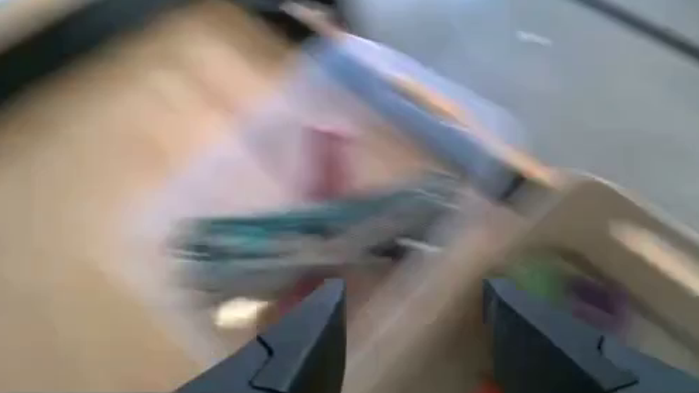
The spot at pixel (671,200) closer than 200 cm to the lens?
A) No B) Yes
B) Yes
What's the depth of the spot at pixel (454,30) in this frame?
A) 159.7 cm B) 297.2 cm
A) 159.7 cm
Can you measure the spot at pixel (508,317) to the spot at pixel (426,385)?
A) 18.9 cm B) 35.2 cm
A) 18.9 cm
